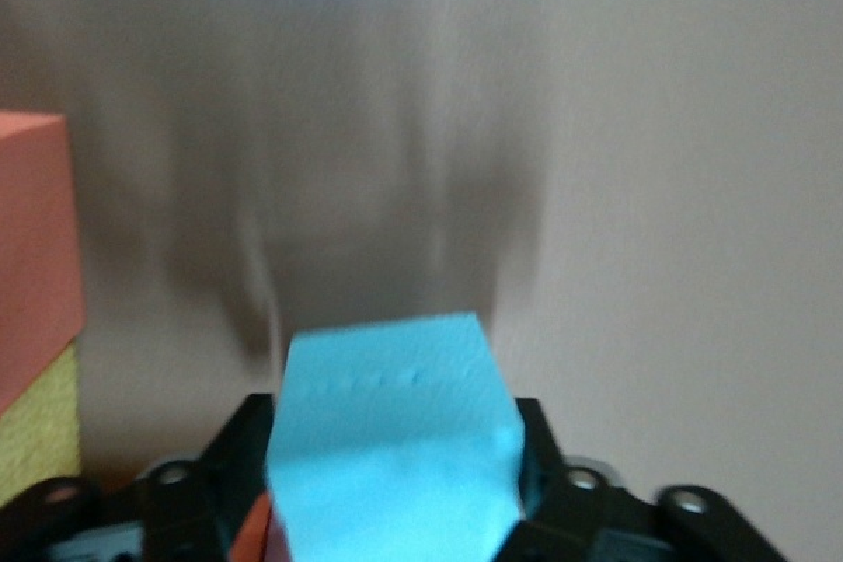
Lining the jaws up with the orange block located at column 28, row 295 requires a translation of eighty-six millimetres to the left and fifty millimetres up.
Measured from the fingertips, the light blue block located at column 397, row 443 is forty-five millimetres away.
